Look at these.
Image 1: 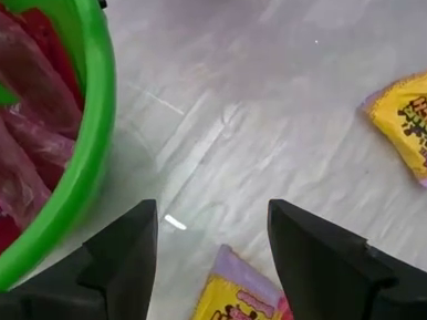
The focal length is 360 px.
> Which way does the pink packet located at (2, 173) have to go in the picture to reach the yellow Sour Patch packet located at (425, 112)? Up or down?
up
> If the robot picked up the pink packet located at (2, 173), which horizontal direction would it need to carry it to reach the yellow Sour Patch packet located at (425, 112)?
right
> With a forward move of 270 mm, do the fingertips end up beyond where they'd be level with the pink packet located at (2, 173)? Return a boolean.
True
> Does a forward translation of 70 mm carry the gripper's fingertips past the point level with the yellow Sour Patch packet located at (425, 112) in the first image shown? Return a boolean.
False
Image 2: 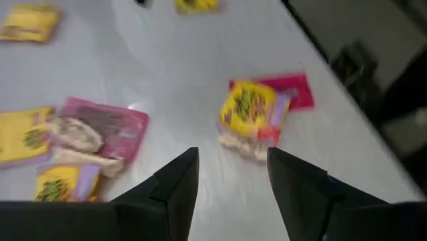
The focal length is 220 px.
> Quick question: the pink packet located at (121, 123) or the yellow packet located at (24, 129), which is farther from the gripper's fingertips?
yellow packet
